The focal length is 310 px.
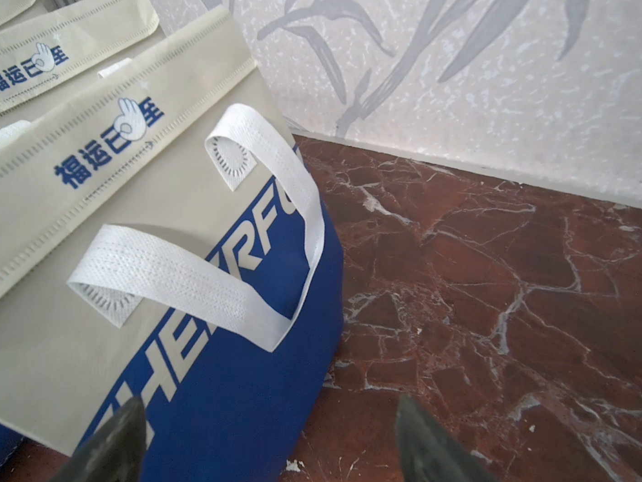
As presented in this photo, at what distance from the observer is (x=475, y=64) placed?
410mm

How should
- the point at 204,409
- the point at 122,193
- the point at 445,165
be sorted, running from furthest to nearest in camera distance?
the point at 445,165
the point at 204,409
the point at 122,193

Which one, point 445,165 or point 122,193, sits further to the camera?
point 445,165

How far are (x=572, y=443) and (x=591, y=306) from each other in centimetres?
12.8

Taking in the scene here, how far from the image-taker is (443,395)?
299 mm

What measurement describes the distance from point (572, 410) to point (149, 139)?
0.369 meters

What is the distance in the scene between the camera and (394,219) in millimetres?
416

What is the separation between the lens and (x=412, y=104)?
46.8 cm

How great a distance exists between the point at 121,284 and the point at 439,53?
44.6 centimetres

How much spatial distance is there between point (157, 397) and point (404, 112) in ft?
1.534

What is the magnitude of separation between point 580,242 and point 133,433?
0.459 meters

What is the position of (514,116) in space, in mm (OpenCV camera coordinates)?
(240, -149, 436)

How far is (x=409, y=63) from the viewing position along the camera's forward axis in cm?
43.3

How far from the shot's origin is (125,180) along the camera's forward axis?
0.123 meters

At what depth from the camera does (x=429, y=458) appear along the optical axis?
0.081m

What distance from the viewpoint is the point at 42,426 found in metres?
0.098

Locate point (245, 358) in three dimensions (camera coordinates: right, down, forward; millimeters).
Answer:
(-47, 67, 183)

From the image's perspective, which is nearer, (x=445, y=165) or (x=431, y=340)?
(x=431, y=340)

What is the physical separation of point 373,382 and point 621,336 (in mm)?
226

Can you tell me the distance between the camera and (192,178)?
0.150 meters

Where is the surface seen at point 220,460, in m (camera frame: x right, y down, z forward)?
(-0.058, 0.117, 0.171)

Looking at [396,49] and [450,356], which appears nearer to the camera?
[450,356]

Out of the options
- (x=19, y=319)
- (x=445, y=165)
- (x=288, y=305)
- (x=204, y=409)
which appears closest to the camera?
(x=19, y=319)
